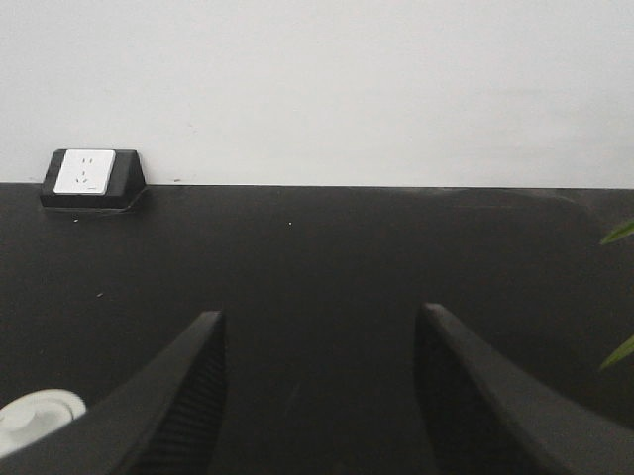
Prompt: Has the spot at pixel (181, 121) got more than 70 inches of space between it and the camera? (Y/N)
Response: N

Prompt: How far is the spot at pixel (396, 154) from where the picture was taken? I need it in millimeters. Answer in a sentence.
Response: From the lens, the spot at pixel (396, 154) is about 826 millimeters away.

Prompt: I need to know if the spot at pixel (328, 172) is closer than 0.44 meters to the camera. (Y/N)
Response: N

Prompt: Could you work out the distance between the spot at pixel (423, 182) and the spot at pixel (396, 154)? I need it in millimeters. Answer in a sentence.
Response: The spot at pixel (423, 182) and the spot at pixel (396, 154) sit about 72 millimeters from each other.

